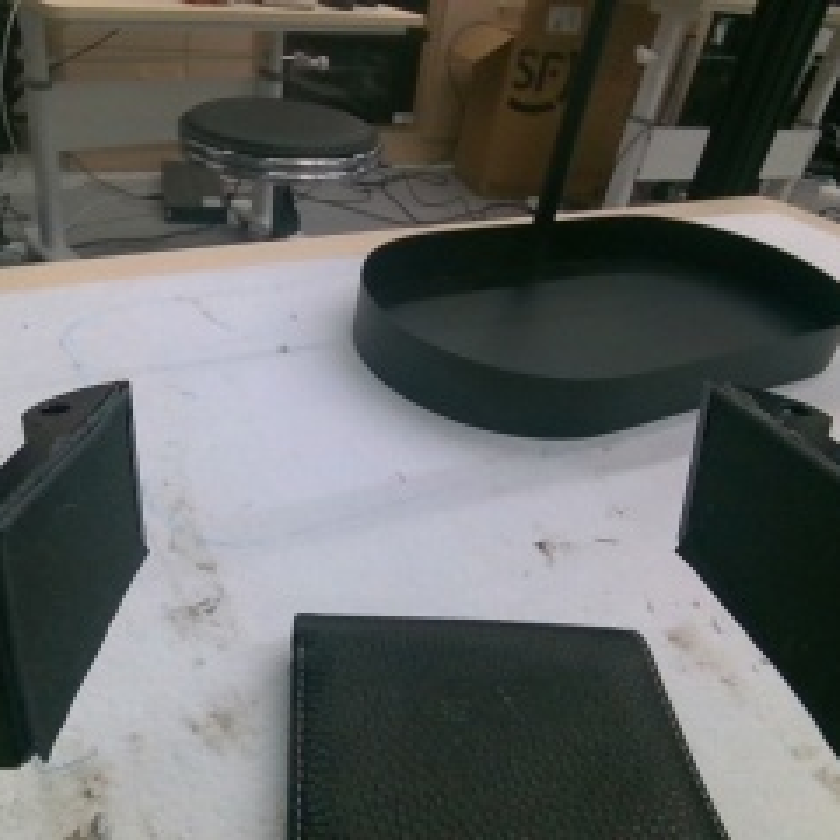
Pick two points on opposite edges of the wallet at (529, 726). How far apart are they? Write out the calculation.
Actual size ≈ 9.9 cm
Endpoints: (292, 726), (680, 726)
Size in pixels = 680 - 292 = 388 px
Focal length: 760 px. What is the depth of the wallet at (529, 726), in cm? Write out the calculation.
Depth = focal length * actual size / size in pixels = 760 * 9.9 / 388 = 19.4 cm
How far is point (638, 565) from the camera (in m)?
0.259
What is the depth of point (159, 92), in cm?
167.7
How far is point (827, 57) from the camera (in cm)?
230.1
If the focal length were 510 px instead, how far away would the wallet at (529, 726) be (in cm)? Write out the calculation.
Depth = focal length * actual size / size in pixels = 510 * 9.9 / 388 = 13.0 cm
